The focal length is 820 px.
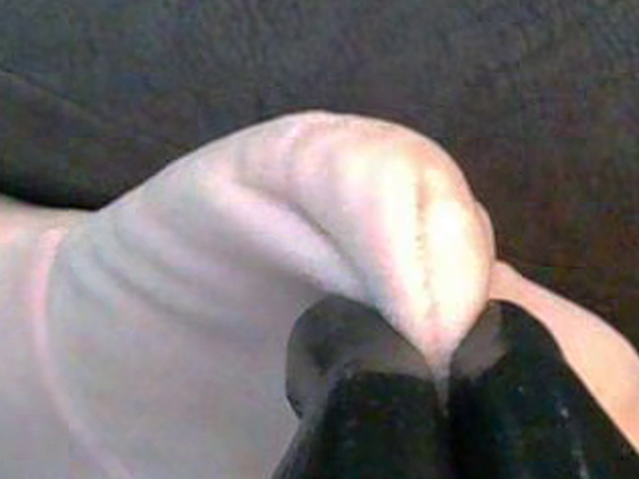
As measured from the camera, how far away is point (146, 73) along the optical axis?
0.21m

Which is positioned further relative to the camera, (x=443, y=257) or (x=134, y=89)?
(x=134, y=89)

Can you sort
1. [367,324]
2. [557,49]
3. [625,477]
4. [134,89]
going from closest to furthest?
[625,477] → [367,324] → [557,49] → [134,89]

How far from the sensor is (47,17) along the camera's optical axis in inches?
8.49

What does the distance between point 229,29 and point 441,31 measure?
0.05 metres

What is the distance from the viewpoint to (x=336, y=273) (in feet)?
0.32

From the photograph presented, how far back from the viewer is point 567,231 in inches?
7.60

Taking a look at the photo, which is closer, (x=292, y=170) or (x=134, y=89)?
(x=292, y=170)

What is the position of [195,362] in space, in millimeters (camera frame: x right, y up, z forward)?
(-22, -22, 141)

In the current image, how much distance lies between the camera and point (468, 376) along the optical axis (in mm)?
77

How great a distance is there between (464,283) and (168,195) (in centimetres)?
6.3

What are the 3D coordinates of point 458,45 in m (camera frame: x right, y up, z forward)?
(0.030, 0.042, 0.180)

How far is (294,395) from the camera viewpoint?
8.6cm

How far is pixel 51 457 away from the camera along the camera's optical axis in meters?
0.19

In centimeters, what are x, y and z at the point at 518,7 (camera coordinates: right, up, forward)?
(4.2, 4.9, 17.4)

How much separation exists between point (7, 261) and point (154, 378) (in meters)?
0.09

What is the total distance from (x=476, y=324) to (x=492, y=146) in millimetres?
107

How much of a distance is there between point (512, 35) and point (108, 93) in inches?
4.18

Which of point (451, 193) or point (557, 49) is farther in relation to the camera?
point (557, 49)

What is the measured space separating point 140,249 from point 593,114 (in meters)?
0.10

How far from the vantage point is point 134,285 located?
14.8 centimetres

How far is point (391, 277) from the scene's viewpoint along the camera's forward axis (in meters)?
0.09

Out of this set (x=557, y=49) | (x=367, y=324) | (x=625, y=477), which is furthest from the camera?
(x=557, y=49)
